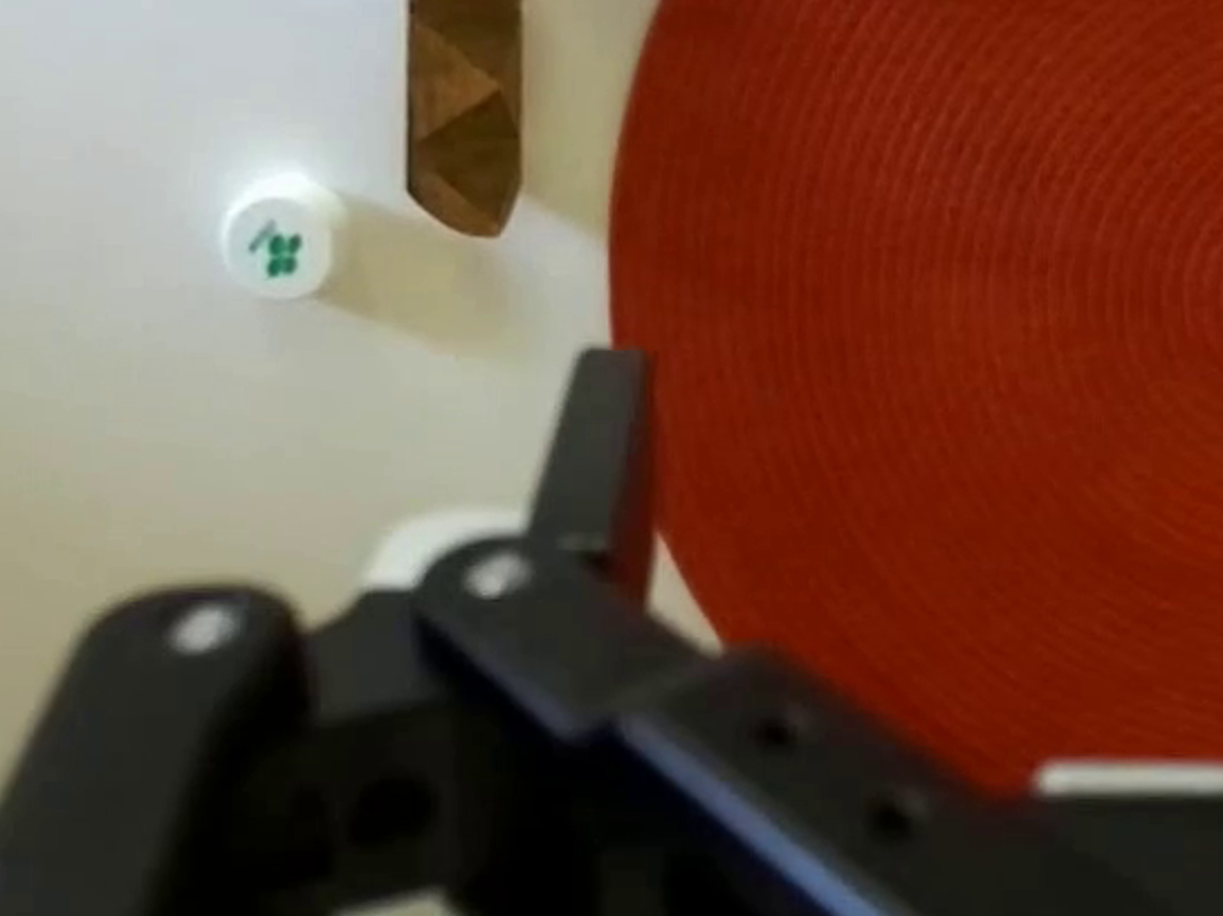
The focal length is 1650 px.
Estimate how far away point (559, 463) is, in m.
0.134
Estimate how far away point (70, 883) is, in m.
0.086
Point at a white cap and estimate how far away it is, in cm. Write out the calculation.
Position in the image: (283, 221)
Edge pixels: (254, 295), (311, 180)
Span in pixels = √((311 - 254)² + (295 - 180)²) = 128 px
Actual span ≈ 3.2 cm
Depth = focal length · actual span / span in pixels = 1650 · 3.2 / 128 = 41.2 cm
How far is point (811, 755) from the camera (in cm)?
9.0
